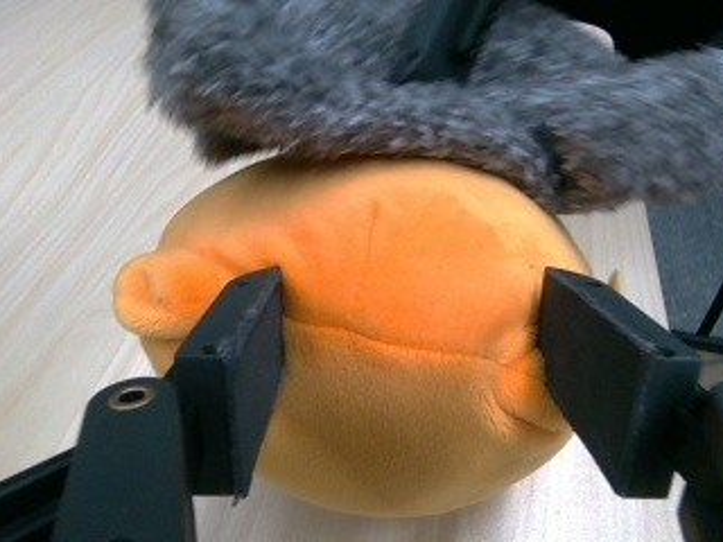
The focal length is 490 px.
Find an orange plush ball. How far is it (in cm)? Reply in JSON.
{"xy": [412, 247], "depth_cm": 9.3}
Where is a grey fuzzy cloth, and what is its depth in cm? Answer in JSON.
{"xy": [606, 129], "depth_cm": 12.0}
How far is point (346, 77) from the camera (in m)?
0.118
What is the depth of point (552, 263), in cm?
10.0
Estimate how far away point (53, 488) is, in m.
0.062
